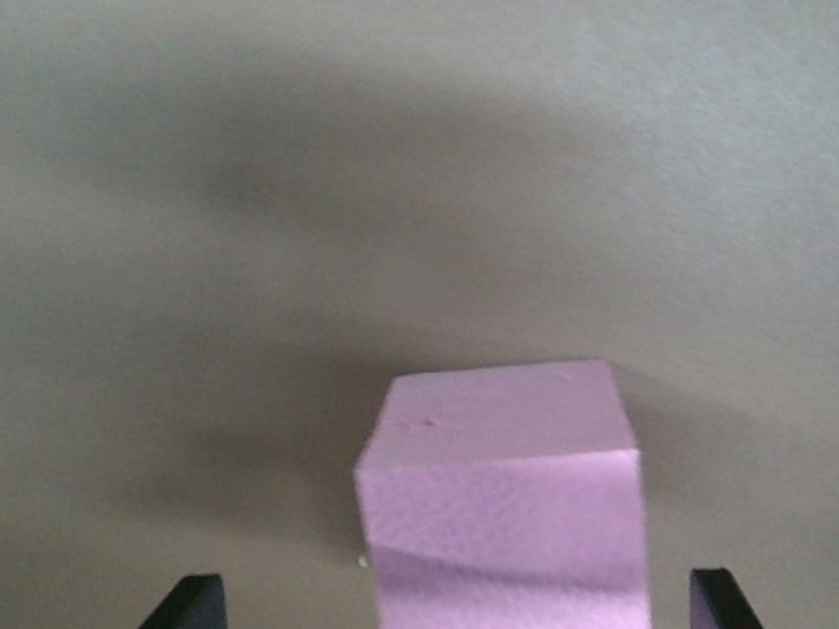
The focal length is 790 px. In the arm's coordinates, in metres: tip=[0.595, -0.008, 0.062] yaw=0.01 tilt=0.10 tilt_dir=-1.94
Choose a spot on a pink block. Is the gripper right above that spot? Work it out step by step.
Pink block: pixel (499, 489)
Going straight down, the gripper lands at: (462, 560)
Offset right in the picture ≈ 0.008 m
Offset up in the picture ≈ 0.017 m
Picture right, in the arm's axes = (cos(yaw), sin(yaw)) = (cos(0.01), sin(0.01)) = (1.000, 0.010)
Picture up, in the arm's axes = (-sin(yaw), cos(yaw)) = (-0.010, 1.000)
Move = offset right · picture right + offset up · picture up = 0.008 · (1.000, 0.010) + 0.017 · (-0.010, 1.000) = (0.008, 0.017) m
New position = tip + move = (0.595, -0.008) + (0.008, 0.017) = (0.603, 0.009) m
Distance to move = √(0.008² + 0.017²) = 0.019 m
Lined up (within 0.02 m)? 0.019 < 0.02, so yes
